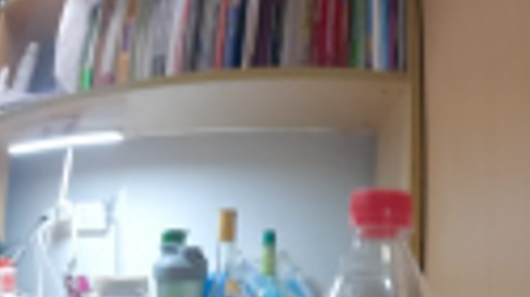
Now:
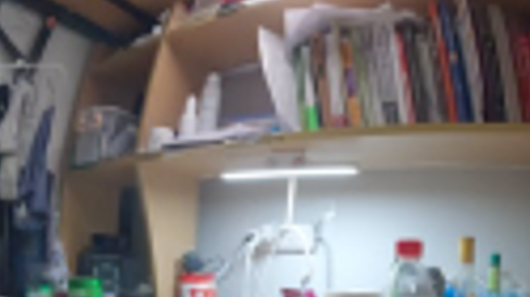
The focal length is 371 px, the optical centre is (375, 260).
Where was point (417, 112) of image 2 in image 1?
[184, 62]
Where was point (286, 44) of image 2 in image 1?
[88, 5]
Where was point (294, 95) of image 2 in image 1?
[79, 56]
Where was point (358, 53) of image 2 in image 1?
[146, 6]
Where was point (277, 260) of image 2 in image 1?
[76, 244]
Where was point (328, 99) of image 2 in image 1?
[102, 57]
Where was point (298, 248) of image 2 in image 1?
[90, 228]
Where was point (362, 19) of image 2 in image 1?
out of view
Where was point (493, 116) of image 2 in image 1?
[264, 61]
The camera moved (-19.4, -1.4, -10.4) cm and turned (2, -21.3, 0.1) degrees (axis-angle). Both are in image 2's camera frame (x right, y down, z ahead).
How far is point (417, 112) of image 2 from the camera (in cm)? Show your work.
Same point in image 1: (184, 62)
Lens distortion: too large to triangulate
Estimated depth ~ 68.2 cm
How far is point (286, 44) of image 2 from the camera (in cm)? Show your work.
Same point in image 1: (88, 5)
Lens distortion: too large to triangulate
Estimated depth ~ 74.1 cm
